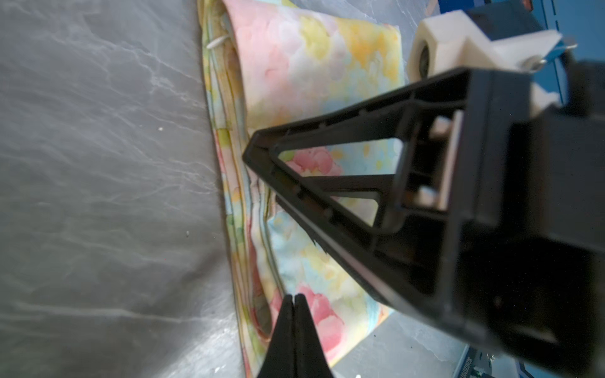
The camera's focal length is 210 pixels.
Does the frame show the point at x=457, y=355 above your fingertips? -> no
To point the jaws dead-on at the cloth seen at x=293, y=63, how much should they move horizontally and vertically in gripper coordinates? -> 1 millimetre to the right; 91 millimetres up
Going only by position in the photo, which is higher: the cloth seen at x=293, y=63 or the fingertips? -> the cloth seen at x=293, y=63
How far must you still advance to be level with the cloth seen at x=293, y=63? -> 72 millimetres
